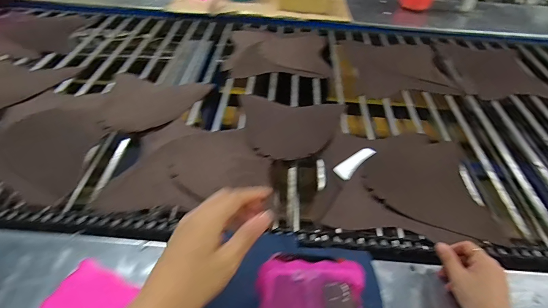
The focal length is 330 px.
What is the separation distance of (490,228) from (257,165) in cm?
42.7

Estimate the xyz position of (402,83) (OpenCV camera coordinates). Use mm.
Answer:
(364, -200, 949)

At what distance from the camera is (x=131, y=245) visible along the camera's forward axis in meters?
0.506

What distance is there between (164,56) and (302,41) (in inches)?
16.65

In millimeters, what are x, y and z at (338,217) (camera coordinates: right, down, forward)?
(109, 107, 567)

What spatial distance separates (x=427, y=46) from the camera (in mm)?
1061

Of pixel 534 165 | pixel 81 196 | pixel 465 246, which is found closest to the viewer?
pixel 465 246

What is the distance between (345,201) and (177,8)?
0.938 metres

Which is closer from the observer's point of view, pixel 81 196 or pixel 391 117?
pixel 81 196

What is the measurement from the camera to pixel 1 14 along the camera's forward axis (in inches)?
42.38

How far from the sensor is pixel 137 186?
1.989ft

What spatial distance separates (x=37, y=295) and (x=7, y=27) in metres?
0.950

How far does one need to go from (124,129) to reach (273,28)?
626 millimetres

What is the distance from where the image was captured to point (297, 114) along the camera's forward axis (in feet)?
2.486

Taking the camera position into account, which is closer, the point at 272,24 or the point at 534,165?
the point at 534,165

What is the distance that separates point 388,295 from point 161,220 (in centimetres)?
36.7

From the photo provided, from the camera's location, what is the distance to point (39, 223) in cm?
53.1

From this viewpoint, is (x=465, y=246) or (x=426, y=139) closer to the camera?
(x=465, y=246)

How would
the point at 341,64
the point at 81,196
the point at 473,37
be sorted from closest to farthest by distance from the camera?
the point at 81,196 < the point at 341,64 < the point at 473,37

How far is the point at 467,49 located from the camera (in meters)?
1.070

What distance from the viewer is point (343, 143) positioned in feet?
2.333

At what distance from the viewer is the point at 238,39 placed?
3.405 ft

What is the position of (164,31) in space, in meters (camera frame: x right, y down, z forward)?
(-0.345, -0.387, 1.060)
